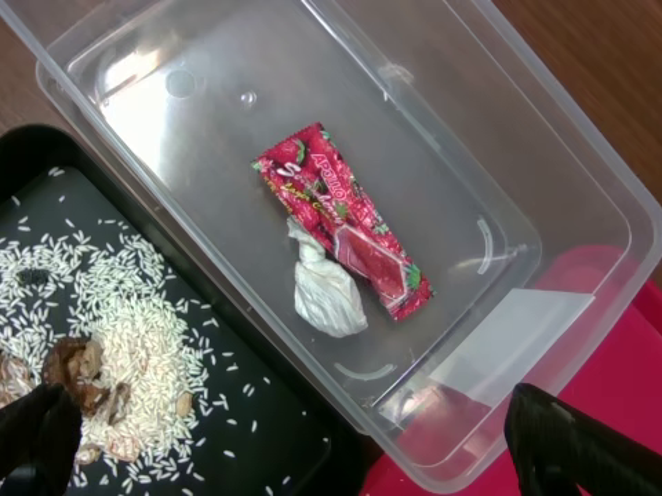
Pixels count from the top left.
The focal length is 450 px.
Input: how much distance between gripper fingers and the black tray @ (302,447)
Report lengths in cm.
Output: Approx. 20.2 cm.
Input: How far forward is the red snack wrapper @ (302,167), measured from the fingertips along where the gripper points, in cm?
Output: Approx. 20.4 cm.
